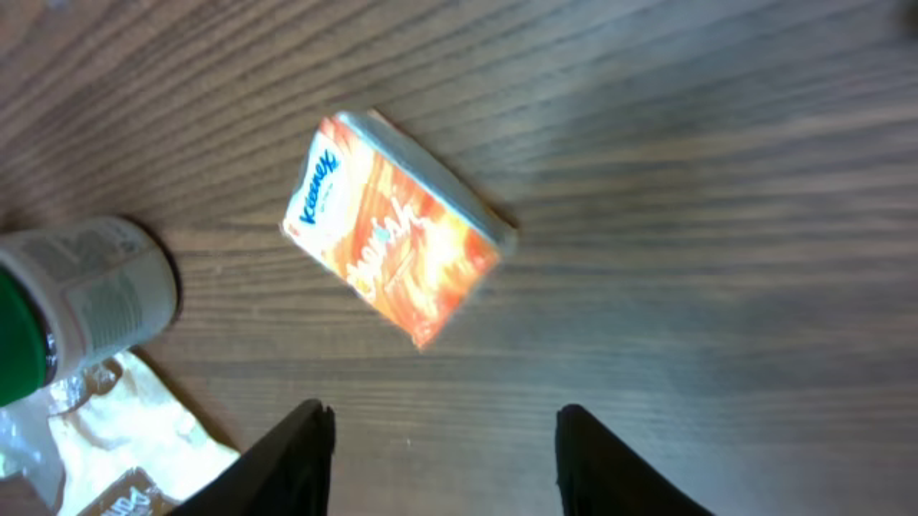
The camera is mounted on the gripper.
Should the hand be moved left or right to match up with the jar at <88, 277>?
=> left
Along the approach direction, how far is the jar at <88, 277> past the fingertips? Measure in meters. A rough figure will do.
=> approx. 0.10m
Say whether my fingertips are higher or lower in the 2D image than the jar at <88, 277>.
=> lower
